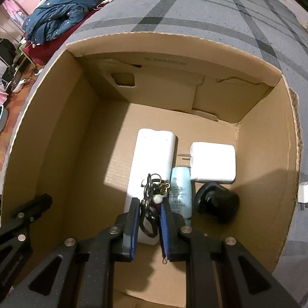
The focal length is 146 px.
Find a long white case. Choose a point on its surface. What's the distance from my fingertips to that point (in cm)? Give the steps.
Where the fingertips would meet: pixel (151, 204), depth ≈ 12.9 cm
Long white case: pixel (152, 154), depth ≈ 16.4 cm
Forward = object depth - fingertip depth = 16.4 - 12.9 = 3.5 cm
Right of the fingertips ≈ 0.2 cm
Down from the fingertips ≈ -4.8 cm
Distance = √(forward² + right² + down²) = √(3.5² + 0.2² + (-4.8)²) = 5.9 cm
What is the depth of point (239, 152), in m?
0.159
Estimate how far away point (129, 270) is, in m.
0.159
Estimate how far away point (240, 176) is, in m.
0.143
